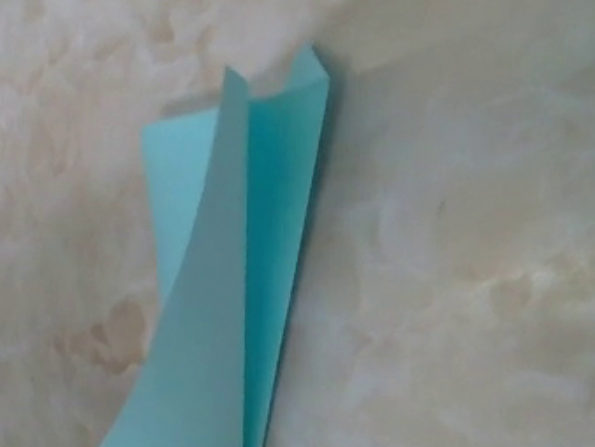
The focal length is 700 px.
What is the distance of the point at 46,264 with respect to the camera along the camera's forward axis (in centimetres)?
29.0

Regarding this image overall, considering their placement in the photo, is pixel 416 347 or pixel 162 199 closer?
pixel 416 347

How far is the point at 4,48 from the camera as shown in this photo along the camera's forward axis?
0.308 metres

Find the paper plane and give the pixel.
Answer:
(240, 291)

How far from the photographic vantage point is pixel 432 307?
15.7 cm

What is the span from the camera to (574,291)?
135 millimetres

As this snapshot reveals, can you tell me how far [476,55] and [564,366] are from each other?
6.4cm

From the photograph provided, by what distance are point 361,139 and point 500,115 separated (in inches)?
1.39

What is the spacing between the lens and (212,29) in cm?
20.4

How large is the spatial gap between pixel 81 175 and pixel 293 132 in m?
0.119

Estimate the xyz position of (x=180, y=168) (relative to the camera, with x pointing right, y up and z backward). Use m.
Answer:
(-0.037, 0.017, -0.216)

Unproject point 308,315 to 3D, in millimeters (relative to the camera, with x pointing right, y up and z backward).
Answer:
(3, -24, -183)

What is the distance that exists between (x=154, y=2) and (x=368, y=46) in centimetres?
9.1

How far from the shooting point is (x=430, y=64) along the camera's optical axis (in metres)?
0.154

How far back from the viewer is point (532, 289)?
0.463ft

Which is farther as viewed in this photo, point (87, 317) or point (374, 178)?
point (87, 317)

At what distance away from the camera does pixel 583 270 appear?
134 mm

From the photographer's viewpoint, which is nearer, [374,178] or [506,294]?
[506,294]
